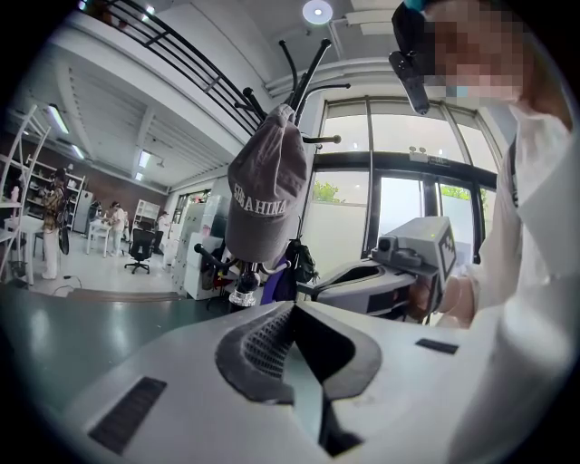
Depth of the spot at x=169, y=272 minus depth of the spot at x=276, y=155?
The spot at x=169, y=272 is farther by 266.7cm.
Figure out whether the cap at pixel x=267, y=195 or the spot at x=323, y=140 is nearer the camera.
The cap at pixel x=267, y=195 sits closer.
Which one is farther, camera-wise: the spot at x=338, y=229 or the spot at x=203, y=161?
Probably the spot at x=203, y=161.
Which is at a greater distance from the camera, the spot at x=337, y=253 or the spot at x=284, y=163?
It's the spot at x=337, y=253.
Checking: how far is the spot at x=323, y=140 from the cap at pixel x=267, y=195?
It's about 22.7cm.
